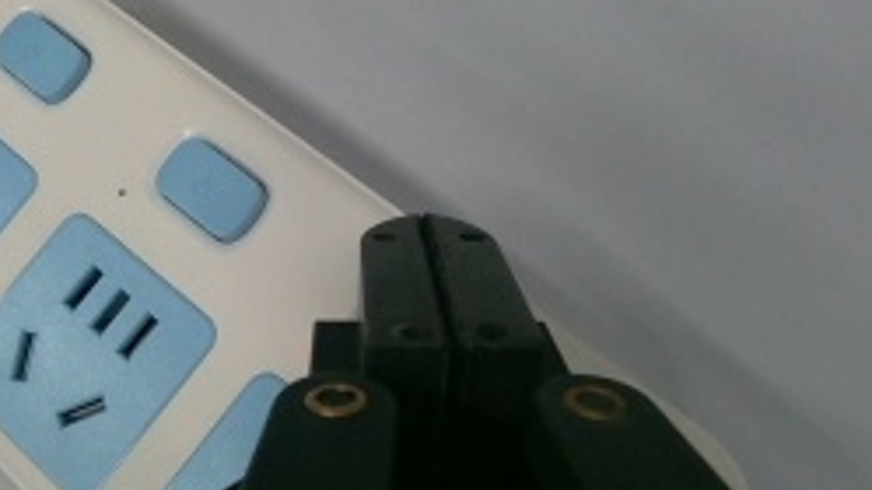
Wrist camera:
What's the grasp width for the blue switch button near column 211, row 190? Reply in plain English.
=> Maybe 1.1 cm.
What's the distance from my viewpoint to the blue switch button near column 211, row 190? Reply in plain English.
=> Its depth is about 12.2 cm.
